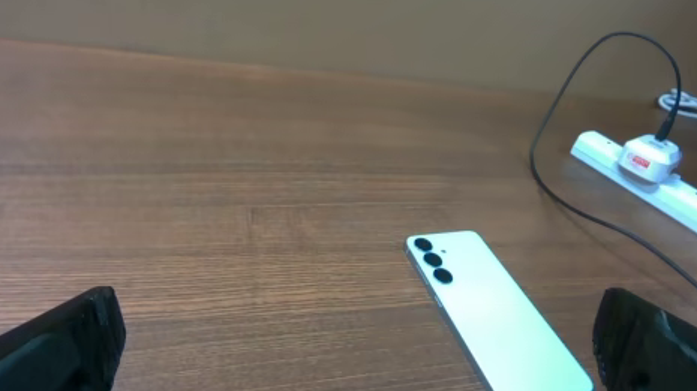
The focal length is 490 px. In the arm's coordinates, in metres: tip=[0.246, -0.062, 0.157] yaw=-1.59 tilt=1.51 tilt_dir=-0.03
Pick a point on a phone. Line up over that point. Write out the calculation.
Phone: at (526, 366)
Spot straight below the gripper: below the image
Error right in the image ≈ 0.141 m
Error up in the image ≈ 0.127 m
Image right, in the arm's axes = (cos(yaw), sin(yaw)) = (cos(-1.59), sin(-1.59)) = (-0.019, -1.000)
Image up, in the arm's axes = (-sin(yaw), cos(yaw)) = (1.000, -0.019)
Move = error right × image right + error up × image up = 0.141 × (-0.019, -1.000) + 0.127 × (1.000, -0.019) = (0.124, -0.143) m
New position = tip + move = (0.246, -0.062) + (0.124, -0.143) = (0.370, -0.205) m
Distance to move = √(0.124² + (-0.143)²) = 0.189 m
Lined up before moving (within 0.02 m)? 0.189 ≥ 0.02, so no
